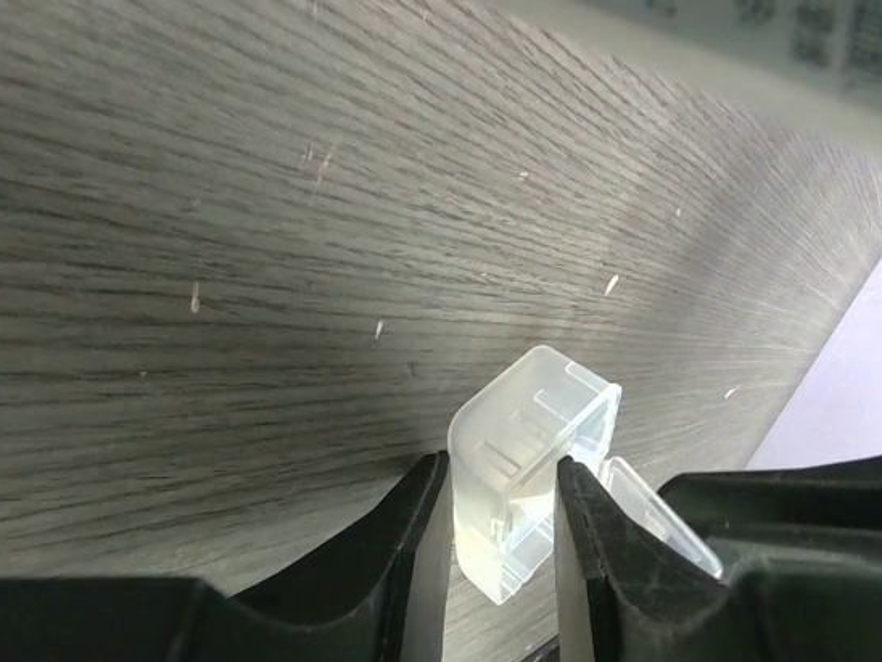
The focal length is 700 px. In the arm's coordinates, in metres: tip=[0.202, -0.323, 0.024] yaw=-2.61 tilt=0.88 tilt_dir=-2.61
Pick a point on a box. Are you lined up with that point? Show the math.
Box: at (535, 437)
Going straight down, the gripper lands at: (495, 474)
Gap right in the image ~ 0.007 m
Gap up in the image ~ 0.011 m
Image right, in the arm's axes = (cos(yaw), sin(yaw)) = (cos(-2.61), sin(-2.61)) = (-0.862, -0.507)
Image up, in the arm's axes = (-sin(yaw), cos(yaw)) = (0.507, -0.862)
Move = gap right * image right + gap up * image up = 0.007 * (-0.862, -0.507) + 0.011 * (0.507, -0.862) = (0.000, -0.013) m
Goal = tip + move = (0.202, -0.323) + (0.000, -0.013) = (0.202, -0.336) m
Distance to move = sqrt(0.000**2 + (-0.013)**2) = 0.013 m
Lined up (within 0.02 m)? 0.013 < 0.02, so yes
